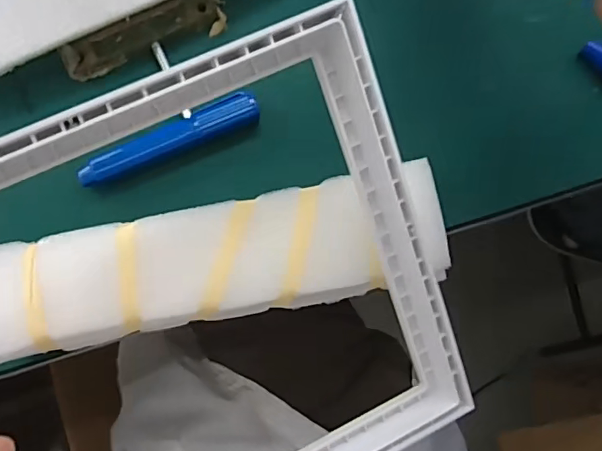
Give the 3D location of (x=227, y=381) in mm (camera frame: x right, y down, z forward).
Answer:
(-76, 160, 494)

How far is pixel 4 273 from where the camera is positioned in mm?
324

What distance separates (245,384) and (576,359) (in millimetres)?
800

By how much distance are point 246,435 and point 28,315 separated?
0.243m

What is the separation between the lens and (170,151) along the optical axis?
0.392 metres

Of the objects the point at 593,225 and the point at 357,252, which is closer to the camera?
the point at 357,252

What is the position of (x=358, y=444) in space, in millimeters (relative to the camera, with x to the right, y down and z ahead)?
(39, 151, 338)

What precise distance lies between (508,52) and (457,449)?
38.2 cm

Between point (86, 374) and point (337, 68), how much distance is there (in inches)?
23.90

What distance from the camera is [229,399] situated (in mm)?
480

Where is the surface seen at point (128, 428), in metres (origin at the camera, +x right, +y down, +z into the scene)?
(-0.187, 0.222, 0.508)

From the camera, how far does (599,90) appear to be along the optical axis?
1.447 feet

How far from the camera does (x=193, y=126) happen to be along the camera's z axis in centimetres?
39.2

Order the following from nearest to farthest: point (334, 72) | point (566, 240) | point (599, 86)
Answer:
point (334, 72)
point (599, 86)
point (566, 240)

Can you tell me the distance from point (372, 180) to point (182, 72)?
0.132 metres

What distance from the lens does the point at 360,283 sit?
35.5cm

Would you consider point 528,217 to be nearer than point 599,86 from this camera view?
No

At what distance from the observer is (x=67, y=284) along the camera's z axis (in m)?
0.324

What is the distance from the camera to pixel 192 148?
0.397 meters

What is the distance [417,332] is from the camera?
13.99 inches

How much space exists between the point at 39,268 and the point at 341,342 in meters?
0.343

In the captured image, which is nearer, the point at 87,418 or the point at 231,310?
the point at 231,310

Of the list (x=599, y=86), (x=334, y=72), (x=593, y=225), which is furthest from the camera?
(x=593, y=225)
